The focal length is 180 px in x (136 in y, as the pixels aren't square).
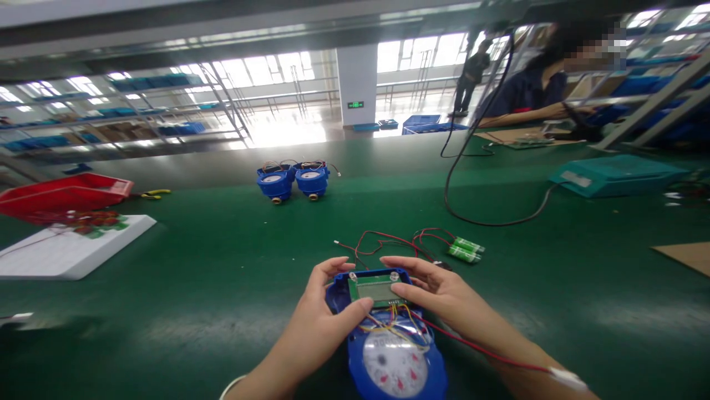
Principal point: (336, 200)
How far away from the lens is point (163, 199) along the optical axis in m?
0.639

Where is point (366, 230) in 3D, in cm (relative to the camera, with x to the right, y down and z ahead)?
(7.0, 9.3, 41.0)

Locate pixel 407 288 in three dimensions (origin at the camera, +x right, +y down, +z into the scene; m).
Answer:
(0.079, 0.129, 0.197)

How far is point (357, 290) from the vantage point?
0.215m

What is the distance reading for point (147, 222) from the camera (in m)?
0.487

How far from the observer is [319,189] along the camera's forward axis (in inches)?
20.73

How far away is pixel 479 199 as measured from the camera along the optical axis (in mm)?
468

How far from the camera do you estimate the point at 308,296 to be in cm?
19.5

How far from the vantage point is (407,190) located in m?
0.547

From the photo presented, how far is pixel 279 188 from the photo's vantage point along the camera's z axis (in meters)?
0.507

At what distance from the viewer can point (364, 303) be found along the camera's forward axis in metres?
0.191
